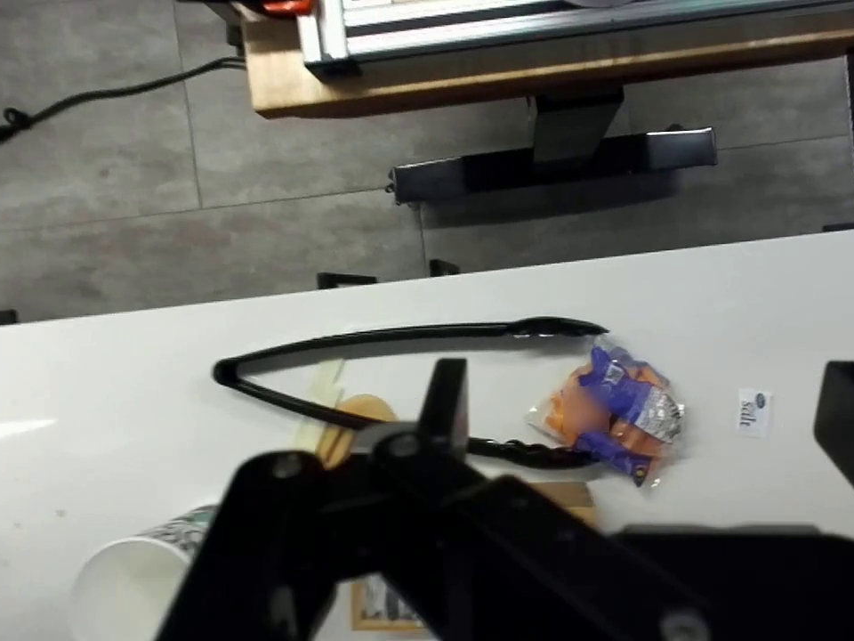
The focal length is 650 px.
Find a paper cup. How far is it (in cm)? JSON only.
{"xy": [128, 580], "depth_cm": 44.3}
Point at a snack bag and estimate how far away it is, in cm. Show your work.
Pixel: (610, 415)
Endpoints: (566, 380), (672, 443)
Size in pixels = √((672 − 566)² + (443 − 380)²) = 123 px
True size ≈ 9.2 cm
Distance = focal length × true size / size in pixels = 650 × 9.2 / 123 = 48.6 cm
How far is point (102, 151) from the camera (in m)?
1.385
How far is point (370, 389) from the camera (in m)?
0.527
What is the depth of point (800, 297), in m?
0.520
